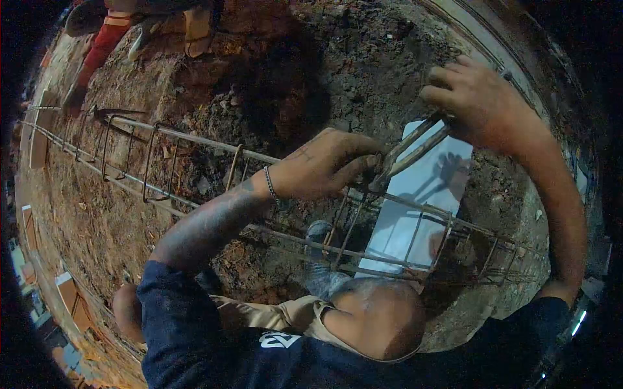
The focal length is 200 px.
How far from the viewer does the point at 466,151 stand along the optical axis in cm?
36.1

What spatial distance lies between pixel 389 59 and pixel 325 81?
0.238 metres

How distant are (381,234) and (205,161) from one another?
54.7cm

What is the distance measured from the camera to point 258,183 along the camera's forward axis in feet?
0.684

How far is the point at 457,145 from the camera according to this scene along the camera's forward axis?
361mm

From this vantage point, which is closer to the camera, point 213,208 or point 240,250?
point 213,208

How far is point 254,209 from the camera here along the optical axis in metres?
0.566

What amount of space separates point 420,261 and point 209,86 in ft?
2.476

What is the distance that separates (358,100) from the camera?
50.7 centimetres

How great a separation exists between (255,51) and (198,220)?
0.545 m

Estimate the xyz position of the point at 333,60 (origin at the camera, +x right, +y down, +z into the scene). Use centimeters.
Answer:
(6.0, -38.4, 49.1)

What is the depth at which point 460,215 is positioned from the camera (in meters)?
0.596

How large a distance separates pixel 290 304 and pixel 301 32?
77.5cm

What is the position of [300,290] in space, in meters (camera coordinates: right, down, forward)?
(-0.042, 0.331, 0.615)

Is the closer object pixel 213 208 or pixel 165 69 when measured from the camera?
pixel 213 208

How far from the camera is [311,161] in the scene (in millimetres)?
199

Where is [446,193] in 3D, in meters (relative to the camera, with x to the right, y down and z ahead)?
(0.293, 0.003, 0.370)

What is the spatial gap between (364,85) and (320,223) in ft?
1.330

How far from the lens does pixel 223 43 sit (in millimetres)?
477

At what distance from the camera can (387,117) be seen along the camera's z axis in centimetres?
52.7

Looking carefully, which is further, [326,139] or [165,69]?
[165,69]
